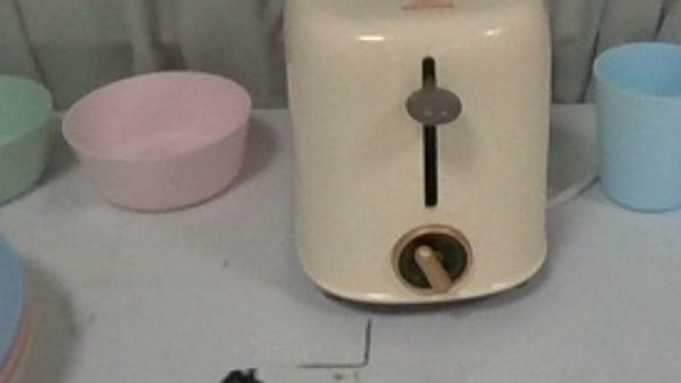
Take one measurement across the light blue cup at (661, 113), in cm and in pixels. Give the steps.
True size ≈ 10.3 cm
Edge pixels: (661, 43), (661, 210)
Apparent size = 210 - 43 = 167 px
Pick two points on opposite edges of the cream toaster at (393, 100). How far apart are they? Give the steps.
True size ≈ 12.3 cm
Edge pixels: (289, 100), (548, 100)
Apparent size = 548 - 289 = 259 px
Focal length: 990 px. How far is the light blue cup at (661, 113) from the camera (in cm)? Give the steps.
Distance = focal length · true size / apparent size = 990 · 10.3 / 167 = 61.1 cm
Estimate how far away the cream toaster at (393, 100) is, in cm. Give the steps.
Distance = focal length · true size / apparent size = 990 · 12.3 / 259 = 47.0 cm
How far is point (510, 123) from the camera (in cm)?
46.2
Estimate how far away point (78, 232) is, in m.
0.59
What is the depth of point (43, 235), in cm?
59.4
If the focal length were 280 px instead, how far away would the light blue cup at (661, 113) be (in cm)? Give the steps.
Distance = focal length · true size / apparent size = 280 · 10.3 / 167 = 17.3 cm
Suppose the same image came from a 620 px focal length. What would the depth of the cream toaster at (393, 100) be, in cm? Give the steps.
Distance = focal length · true size / apparent size = 620 · 12.3 / 259 = 29.4 cm
